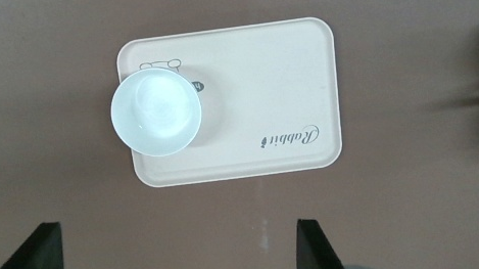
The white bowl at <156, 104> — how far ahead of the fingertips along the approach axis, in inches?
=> ~15.6in.
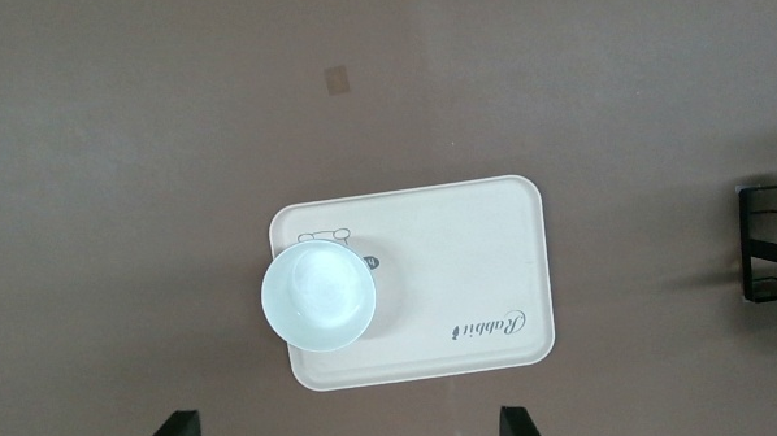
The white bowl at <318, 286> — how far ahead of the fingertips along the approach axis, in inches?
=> ~15.6in.
